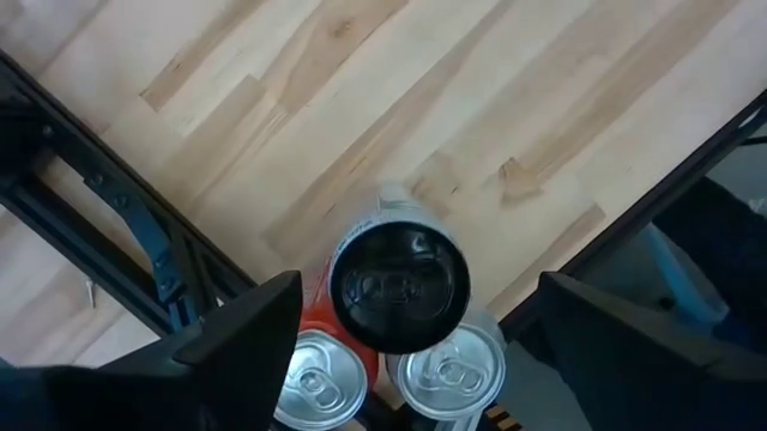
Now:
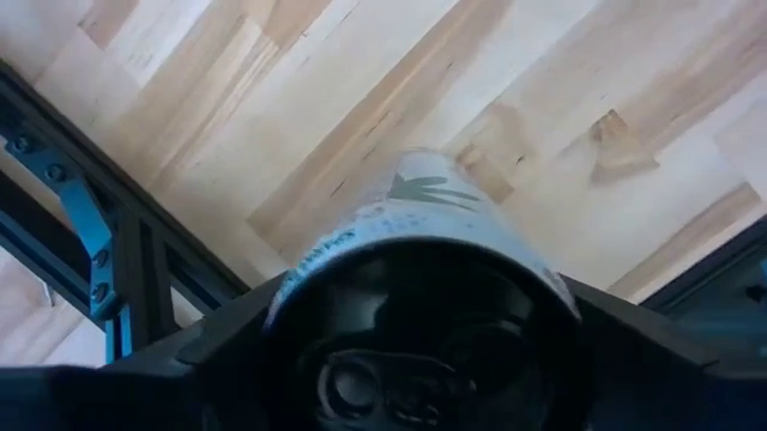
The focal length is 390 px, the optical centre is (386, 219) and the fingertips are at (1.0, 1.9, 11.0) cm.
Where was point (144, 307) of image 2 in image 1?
[200, 292]
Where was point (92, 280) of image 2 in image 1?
[157, 277]
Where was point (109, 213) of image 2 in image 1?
[165, 227]
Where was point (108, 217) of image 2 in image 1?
[164, 231]
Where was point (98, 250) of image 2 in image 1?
[160, 254]
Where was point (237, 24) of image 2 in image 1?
[259, 97]
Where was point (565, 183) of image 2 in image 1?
[484, 206]
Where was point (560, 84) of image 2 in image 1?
[478, 140]
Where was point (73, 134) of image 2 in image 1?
[131, 174]
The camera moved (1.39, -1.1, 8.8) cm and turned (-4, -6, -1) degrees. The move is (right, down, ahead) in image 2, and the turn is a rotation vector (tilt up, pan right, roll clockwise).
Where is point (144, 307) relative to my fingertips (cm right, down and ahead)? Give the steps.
Match in image 1: (200, 292)
Lens distortion: small
Without the rotation = (200, 292) rotated by (4, 6, 1) degrees = (249, 259)
Shift in x = 249 - 144 = 105 px
Pixels from centre = 249 - 386 = -137 px
Depth = (focal length × move right - pixels from centre × move ahead) / shift = (390 × 1.39 - (-137) × 8.8) / 105 = (542.1 - (-1205.6)) / 105 = 1747.7 / 105 = 16.6 cm
Right of the camera = (x - centre x) × depth / focal length = (144 - 386) × 16.6 / 390 = -10.3 cm
Down from the camera = (y - centre y) × depth / focal length = (307 - 219) × 16.6 / 390 = 3.7 cm
From the fingertips = (right, down, depth) - fingertips = (-10.3, 3.7, 16.6) - (1.0, 1.9, 11.0) = (-11.3, 1.8, 5.6) cm
Is that point where the fingertips would close? no
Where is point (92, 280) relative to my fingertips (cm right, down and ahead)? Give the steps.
Match in image 1: (157, 277)
Lens distortion: small
Without the rotation = (157, 277) rotated by (4, 6, 1) degrees = (210, 244)
Shift in x = 210 - 92 = 118 px
Pixels from centre = 210 - 386 = -176 px
Depth = (focal length × move right - pixels from centre × move ahead) / shift = (390 × 1.39 - (-176) × 8.8) / 118 = (542.1 - (-1548.8)) / 118 = 2090.9 / 118 = 17.7 cm
Right of the camera ≈ -13.6 cm
Down from the camera ≈ 2.8 cm
From the fingertips = (right, down, depth) - fingertips = (-13.6, 2.8, 17.7) - (1.0, 1.9, 11.0) = (-14.6, 0.9, 6.7) cm
Is that point where the fingertips would close? no
